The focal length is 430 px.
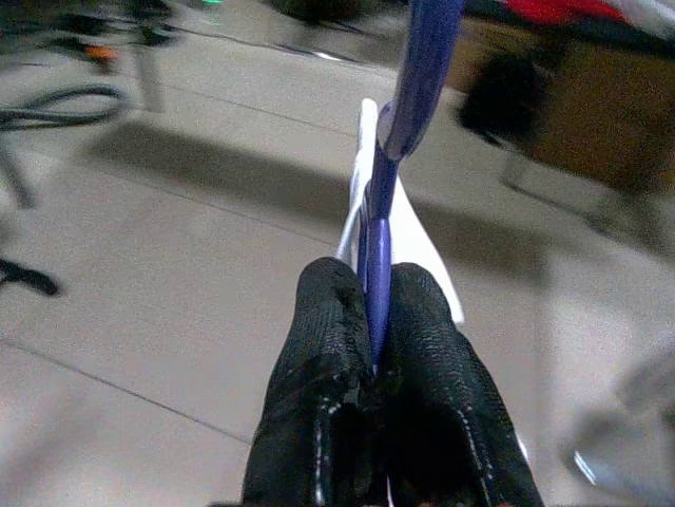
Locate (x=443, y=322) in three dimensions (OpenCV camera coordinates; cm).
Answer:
(1.7, 1.1, 6.9)

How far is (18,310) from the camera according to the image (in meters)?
0.922

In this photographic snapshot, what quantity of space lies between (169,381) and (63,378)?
0.660 feet

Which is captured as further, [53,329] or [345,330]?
[53,329]

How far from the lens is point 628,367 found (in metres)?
0.948

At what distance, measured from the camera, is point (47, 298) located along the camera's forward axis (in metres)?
0.944

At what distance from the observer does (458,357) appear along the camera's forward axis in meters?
0.063

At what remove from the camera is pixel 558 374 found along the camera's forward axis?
92.4 centimetres

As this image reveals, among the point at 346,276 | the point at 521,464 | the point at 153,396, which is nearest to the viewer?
the point at 521,464

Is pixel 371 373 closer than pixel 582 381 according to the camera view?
Yes

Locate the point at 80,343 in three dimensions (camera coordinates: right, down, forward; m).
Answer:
(-0.529, 0.191, 0.882)

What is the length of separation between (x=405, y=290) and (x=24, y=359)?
40.32 inches

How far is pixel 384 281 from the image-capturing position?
0.251 feet

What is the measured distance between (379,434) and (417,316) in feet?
0.062

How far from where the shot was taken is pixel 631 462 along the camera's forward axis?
0.815 m

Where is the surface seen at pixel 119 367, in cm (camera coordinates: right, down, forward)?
(-43.6, 23.2, 85.6)

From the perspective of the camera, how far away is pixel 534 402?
0.878 meters

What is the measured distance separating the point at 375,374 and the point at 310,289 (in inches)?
0.74

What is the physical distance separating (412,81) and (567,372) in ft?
3.409

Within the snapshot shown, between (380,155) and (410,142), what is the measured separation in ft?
0.034

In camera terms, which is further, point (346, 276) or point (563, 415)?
point (563, 415)

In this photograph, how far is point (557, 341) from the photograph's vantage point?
0.977 meters

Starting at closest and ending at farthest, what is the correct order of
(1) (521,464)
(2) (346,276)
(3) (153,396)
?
(1) (521,464) < (2) (346,276) < (3) (153,396)
